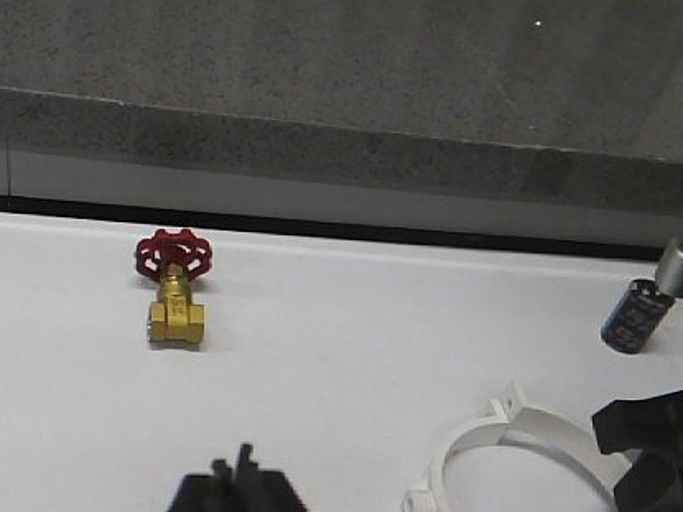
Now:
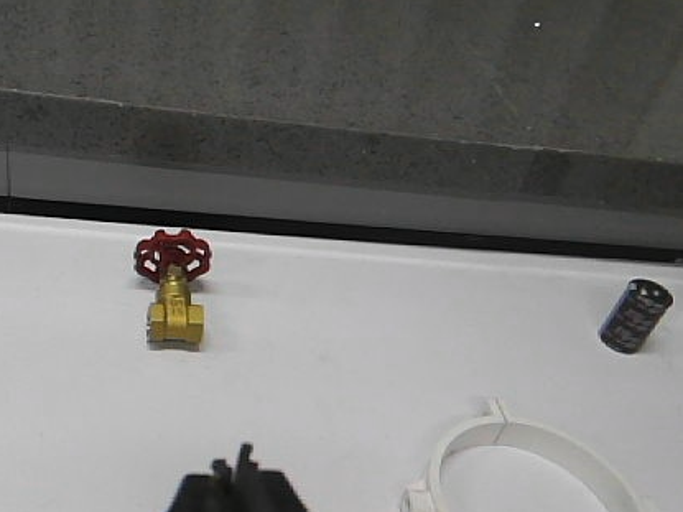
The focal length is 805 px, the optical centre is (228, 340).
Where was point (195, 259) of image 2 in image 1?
[195, 258]
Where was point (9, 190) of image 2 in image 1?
[9, 189]
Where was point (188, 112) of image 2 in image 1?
[189, 111]
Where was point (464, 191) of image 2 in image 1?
[466, 191]
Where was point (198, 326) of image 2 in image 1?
[199, 326]
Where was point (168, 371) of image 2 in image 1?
[169, 371]
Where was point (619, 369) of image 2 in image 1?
[620, 369]
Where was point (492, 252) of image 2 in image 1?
[494, 252]
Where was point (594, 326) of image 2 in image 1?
[596, 326]
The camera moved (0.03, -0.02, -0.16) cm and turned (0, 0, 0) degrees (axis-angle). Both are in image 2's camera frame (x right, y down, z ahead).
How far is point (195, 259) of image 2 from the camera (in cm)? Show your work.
In image 1: (195, 258)
Lens distortion: small
Without the rotation = (195, 258) rotated by (0, 0, 0) degrees = (195, 258)
Shift in y = 258 − 259 = -1 px, too small to triangulate
Depth by eye ≈ 54.4 cm
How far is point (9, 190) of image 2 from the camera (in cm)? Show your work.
In image 1: (9, 189)
Lens distortion: small
Without the rotation = (9, 189) rotated by (0, 0, 0) degrees = (9, 189)
Shift in y = 189 − 190 = -1 px, too small to triangulate
Depth by eye ≈ 58.7 cm
